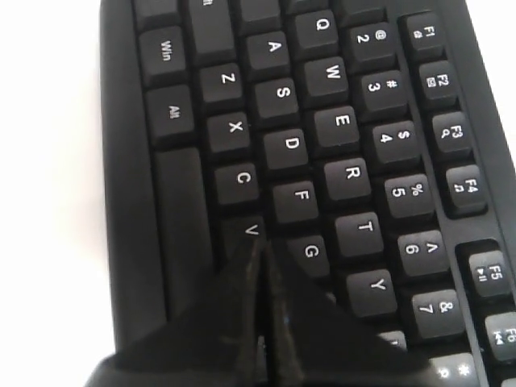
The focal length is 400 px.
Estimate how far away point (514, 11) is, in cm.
16.9
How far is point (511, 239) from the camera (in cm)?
13.2
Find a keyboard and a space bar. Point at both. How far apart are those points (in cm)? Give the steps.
Keyboard: at (330, 128), depth ≈ 13.9 cm
Space bar: at (187, 253), depth ≈ 13.4 cm
Offset in the image plane ≈ 6.5 cm
Depth offset = 13.9 − 13.4 = 0.5 cm
Straight-line distance = √(offset in the image plane² + depth offset²) = √(6.5² + 0.5²) = 6.5 cm
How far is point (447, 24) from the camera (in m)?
0.148
